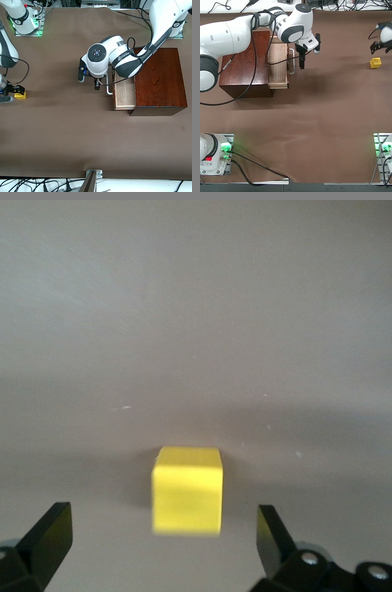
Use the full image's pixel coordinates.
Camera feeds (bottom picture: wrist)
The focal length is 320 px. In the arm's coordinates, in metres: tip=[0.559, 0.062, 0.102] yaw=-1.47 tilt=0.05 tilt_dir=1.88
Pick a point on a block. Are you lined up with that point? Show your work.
Block: at (187, 490)
Where the gripper would land: (176, 471)
Error right in the picture ≈ 0.008 m
Error up in the picture ≈ -0.014 m
Picture right, in the arm's axes = (cos(yaw), sin(yaw)) = (cos(-1.47), sin(-1.47)) = (0.101, -0.995)
Picture up, in the arm's axes = (-sin(yaw), cos(yaw)) = (0.995, 0.101)
Move = error right × picture right + error up × picture up = 0.008 × (0.101, -0.995) + (-0.014) × (0.995, 0.101) = (-0.013, -0.009) m
Target = tip + move = (0.559, 0.062) + (-0.013, -0.009) = (0.546, 0.053) m
Length of the move = √((-0.013)² + (-0.009)²) = 0.016 m
Lined up (within 0.02 m)? 0.016 < 0.02, so yes
